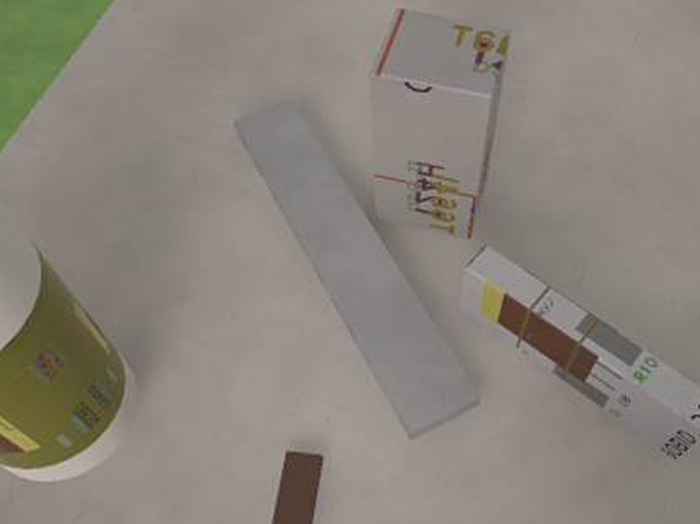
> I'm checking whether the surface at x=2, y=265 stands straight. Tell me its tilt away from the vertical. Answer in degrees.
26
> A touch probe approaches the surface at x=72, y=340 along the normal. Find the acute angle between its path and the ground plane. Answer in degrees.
0
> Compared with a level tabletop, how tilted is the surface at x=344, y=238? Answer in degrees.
0
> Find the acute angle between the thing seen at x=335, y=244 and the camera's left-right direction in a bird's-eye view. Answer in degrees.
64
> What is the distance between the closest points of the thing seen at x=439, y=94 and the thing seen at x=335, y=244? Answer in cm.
0.6
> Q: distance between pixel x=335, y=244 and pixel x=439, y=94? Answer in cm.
8.3
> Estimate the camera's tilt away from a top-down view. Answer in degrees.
33
